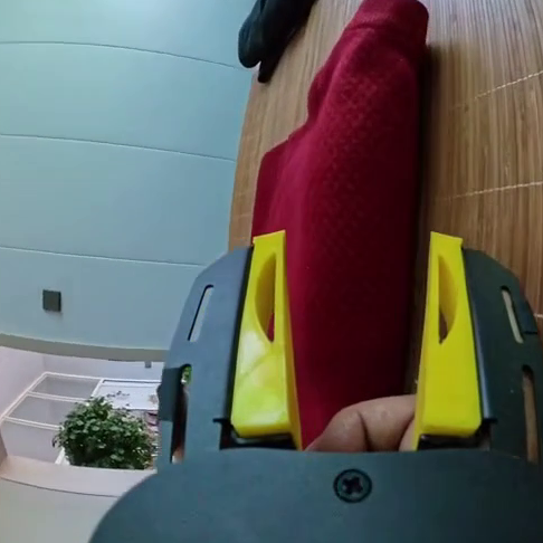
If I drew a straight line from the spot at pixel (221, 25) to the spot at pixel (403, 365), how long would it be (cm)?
242.8 centimeters

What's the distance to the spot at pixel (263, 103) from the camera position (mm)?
953 millimeters

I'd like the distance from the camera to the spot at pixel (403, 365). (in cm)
23.0 centimeters

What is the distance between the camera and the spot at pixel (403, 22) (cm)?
19.2 centimeters

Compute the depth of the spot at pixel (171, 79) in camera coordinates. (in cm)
174.2 centimeters

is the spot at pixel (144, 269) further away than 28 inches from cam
Yes

